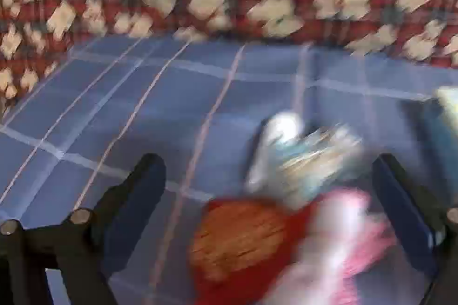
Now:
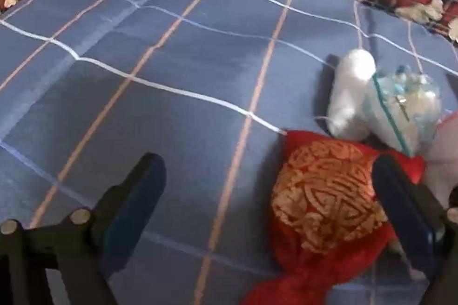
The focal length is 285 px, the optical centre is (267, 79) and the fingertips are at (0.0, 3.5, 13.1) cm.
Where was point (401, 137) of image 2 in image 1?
[289, 203]
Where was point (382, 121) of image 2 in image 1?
[275, 190]
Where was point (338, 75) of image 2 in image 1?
[260, 142]
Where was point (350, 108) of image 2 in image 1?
[260, 173]
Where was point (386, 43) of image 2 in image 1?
[327, 90]
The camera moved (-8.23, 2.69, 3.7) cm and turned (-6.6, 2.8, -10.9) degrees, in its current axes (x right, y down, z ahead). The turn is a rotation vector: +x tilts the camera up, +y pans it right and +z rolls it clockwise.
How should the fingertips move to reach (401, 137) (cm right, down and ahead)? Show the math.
In image 1: (289, 203)
Lens distortion: too large to triangulate
Estimated depth ≈ 14.4 cm
Right of the camera ≈ 7.5 cm
Down from the camera ≈ 3.2 cm
From the fingertips = (right, down, depth) − fingertips = (7.5, 3.2, 14.4) − (0.0, 3.5, 13.1) = (7.5, -0.3, 1.3) cm
Would closing now pinch that exact spot? no
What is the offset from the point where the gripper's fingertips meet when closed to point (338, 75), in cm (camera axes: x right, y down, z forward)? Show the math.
In image 1: (260, 142)
Lens distortion: small
Corrected for the turn = (260, 142) rotated by (6.6, -2.8, 10.9) degrees = (238, 105)
Disparity in x = 238 − 338 = -100 px
Pixels from centre = 238 − 267 = -29 px
Depth = (focal length × move right − pixels from centre × move ahead) ÷ disparity = (285 × (-8.23) − (-29) × 3.7) ÷ (-100) = (-2345.55 − (-107.3)) ÷ (-100) = -2238.25 ÷ (-100) = 22.4 cm
Right of the camera = (x − centre x) × depth ÷ focal length = (338 − 267) × 22.4 ÷ 285 = 5.6 cm
Down from the camera = (y − centre y) × depth ÷ focal length = (75 − 79) × 22.4 ÷ 285 = -0.3 cm
From the fingertips = (right, down, depth) − fingertips = (5.6, -0.3, 22.4) − (0.0, 3.5, 13.1) = (5.6, -3.8, 9.3) cm
Would closing now pinch that exact spot? no
